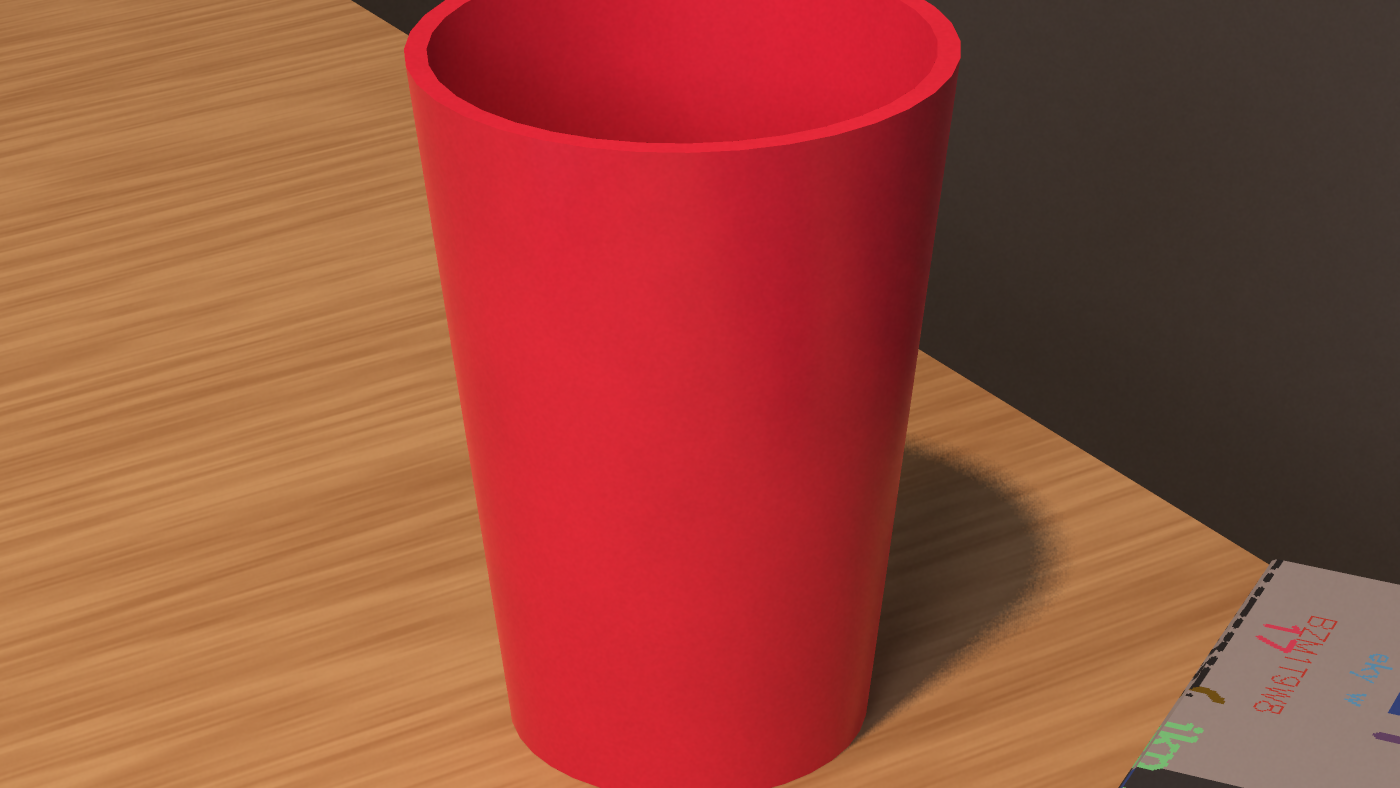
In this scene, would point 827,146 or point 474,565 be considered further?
point 474,565

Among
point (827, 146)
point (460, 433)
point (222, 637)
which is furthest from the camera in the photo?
point (460, 433)

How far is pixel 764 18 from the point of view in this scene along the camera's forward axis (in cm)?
52.1

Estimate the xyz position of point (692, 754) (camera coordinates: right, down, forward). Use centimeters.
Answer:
(-0.1, 5.0, 50.8)

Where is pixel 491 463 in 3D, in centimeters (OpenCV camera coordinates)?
(-2.8, 0.9, 49.9)

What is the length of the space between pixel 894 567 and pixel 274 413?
115 mm

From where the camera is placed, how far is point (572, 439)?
0.484 meters

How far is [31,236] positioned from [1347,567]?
33.2cm

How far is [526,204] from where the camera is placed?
18.43 inches

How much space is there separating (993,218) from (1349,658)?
0.547 m

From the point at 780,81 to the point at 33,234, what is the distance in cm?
21.2

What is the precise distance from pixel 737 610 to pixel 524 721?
0.043 m

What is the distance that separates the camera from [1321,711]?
393 millimetres

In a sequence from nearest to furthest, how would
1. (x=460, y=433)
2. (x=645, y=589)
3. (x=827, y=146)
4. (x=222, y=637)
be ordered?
(x=827, y=146) → (x=645, y=589) → (x=222, y=637) → (x=460, y=433)

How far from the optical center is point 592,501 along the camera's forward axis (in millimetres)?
489

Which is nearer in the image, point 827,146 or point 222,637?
point 827,146

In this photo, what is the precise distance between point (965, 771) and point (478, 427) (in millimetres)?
85

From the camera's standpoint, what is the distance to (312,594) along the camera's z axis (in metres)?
0.565

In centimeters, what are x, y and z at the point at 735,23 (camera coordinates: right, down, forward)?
(0.5, -5.2, 52.3)

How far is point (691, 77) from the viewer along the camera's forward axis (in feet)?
1.727

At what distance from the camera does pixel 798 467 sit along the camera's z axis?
0.487 metres

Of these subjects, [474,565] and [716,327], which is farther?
[474,565]

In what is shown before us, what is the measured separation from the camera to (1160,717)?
531mm
